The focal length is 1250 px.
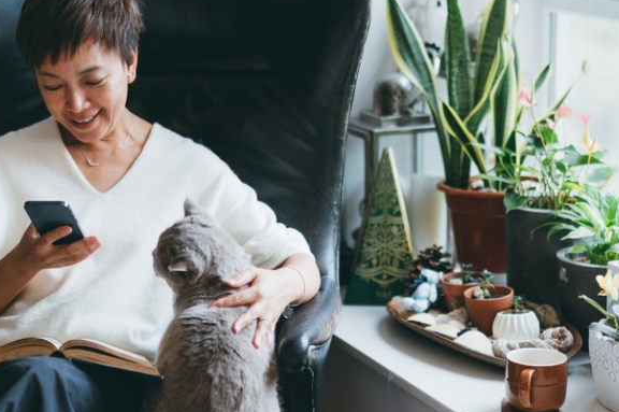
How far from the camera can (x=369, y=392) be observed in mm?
2486

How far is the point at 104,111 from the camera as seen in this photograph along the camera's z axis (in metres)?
2.10

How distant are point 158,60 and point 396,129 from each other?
61cm

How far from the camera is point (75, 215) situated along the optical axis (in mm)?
2094

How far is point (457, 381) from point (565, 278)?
0.27m

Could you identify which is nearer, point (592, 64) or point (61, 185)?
point (61, 185)

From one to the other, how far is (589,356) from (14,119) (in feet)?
3.74

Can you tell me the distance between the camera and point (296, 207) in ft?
7.72

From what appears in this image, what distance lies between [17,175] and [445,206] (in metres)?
1.02

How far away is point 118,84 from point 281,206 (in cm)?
43

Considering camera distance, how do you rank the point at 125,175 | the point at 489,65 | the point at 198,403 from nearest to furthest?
1. the point at 198,403
2. the point at 125,175
3. the point at 489,65

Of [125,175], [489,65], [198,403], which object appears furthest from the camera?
[489,65]

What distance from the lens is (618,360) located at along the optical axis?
2018mm

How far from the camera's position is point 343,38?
2.33m

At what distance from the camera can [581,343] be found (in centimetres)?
227

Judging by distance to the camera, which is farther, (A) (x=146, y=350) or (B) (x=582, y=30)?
(B) (x=582, y=30)

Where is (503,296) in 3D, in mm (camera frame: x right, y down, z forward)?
(366, 170, 2356)

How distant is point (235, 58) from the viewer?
2.40m

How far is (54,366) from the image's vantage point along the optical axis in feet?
6.15

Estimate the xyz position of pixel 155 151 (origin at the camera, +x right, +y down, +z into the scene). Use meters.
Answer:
(-0.27, -0.10, 2.21)

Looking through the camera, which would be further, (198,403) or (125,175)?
(125,175)

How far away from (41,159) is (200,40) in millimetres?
409

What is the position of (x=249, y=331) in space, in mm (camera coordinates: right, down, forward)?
(-92, 193, 1922)
